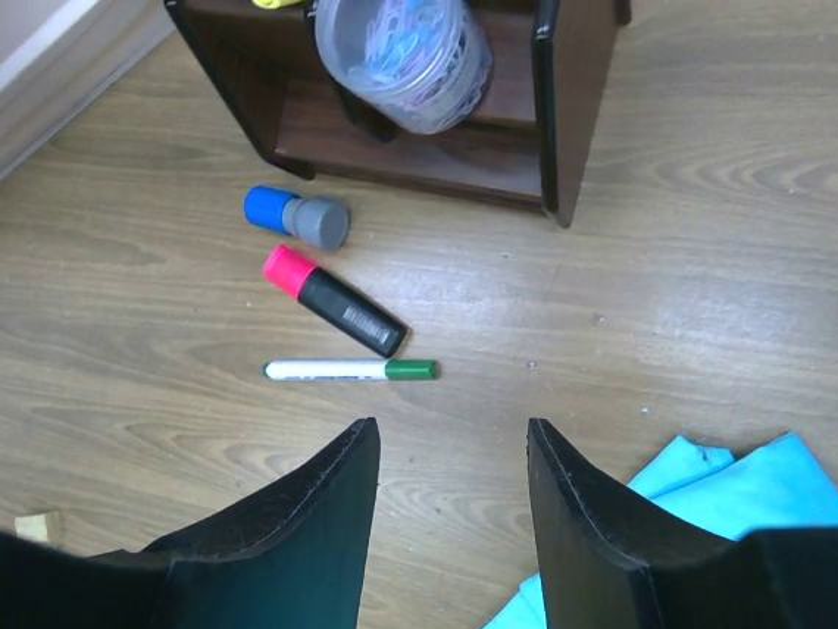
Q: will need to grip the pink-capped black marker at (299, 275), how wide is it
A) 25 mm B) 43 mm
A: A) 25 mm
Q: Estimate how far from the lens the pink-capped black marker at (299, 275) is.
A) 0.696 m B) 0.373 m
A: B) 0.373 m
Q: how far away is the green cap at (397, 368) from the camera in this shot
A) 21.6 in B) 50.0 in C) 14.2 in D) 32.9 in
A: C) 14.2 in
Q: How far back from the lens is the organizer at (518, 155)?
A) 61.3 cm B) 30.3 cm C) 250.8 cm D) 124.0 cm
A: B) 30.3 cm
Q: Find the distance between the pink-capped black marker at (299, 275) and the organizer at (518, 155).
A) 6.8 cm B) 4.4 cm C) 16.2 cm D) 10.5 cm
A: C) 16.2 cm
